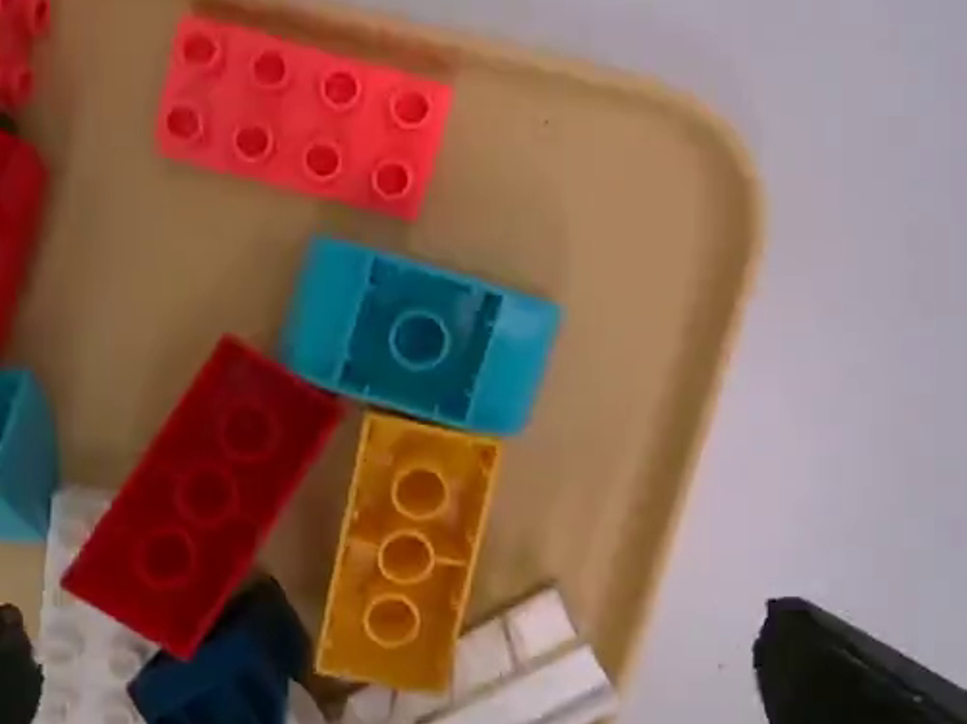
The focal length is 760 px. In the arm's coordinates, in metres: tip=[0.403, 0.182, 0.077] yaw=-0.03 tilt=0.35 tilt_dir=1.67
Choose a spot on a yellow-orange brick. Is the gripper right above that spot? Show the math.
Yellow-orange brick: at (410, 553)
Where the gripper would land: (414, 483)
Gap right in the picture ≈ 0.000 m
Gap up in the picture ≈ -0.018 m
Picture right, in the arm's axes = (cos(yaw), sin(yaw)) = (cos(-0.03), sin(-0.03)) = (1.000, -0.030)
Picture up, in the arm's axes = (-sin(yaw), cos(yaw)) = (0.030, 1.000)
Move = gap right × picture right + gap up × picture up = 0.000 × (1.000, -0.030) + (-0.018) × (0.030, 1.000) = (-0.001, -0.018) m
Target = tip + move = (0.403, 0.182) + (-0.001, -0.018) = (0.402, 0.164) m
Length of the move = √((-0.001)² + (-0.018)²) = 0.018 m
Lined up (within 0.02 m)? 0.018 < 0.02, so yes
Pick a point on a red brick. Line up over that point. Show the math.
Red brick: at (305, 116)
Where the gripper would land: (414, 483)
Gap right in the picture ≈ -0.025 m
Gap up in the picture ≈ 0.084 m
Picture right, in the arm's axes = (cos(yaw), sin(yaw)) = (cos(-0.03), sin(-0.03)) = (1.000, -0.030)
Picture up, in the arm's axes = (-sin(yaw), cos(yaw)) = (0.030, 1.000)
Move = gap right × picture right + gap up × picture up = -0.025 × (1.000, -0.030) + 0.084 × (0.030, 1.000) = (-0.022, 0.085) m
Target = tip + move = (0.403, 0.182) + (-0.022, 0.085) = (0.381, 0.267) m
Length of the move = √((-0.022)² + 0.085²) = 0.088 m
Lined up to begin with (within 0.02 m)? 0.088 ≥ 0.02, so no
